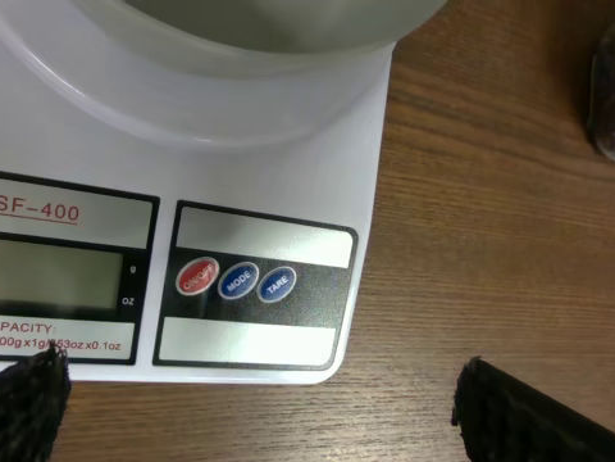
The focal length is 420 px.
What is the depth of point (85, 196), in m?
0.13
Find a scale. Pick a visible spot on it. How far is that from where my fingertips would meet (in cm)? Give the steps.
Where the fingertips would meet: at (265, 379), depth ≈ 9.5 cm
Scale: at (99, 225), depth ≈ 12.8 cm
Ahead = object depth - fingertip depth = 12.8 - 9.5 = 3.3 cm
Right of the fingertips ≈ -5.2 cm
Down from the fingertips ≈ -3.6 cm
Straight-line distance = sqrt(ahead^2 + right^2 + down^2) = sqrt(3.3^2 + (-5.2)^2 + (-3.6)^2) = 7.1 cm
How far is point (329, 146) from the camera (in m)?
0.15
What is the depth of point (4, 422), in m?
0.07
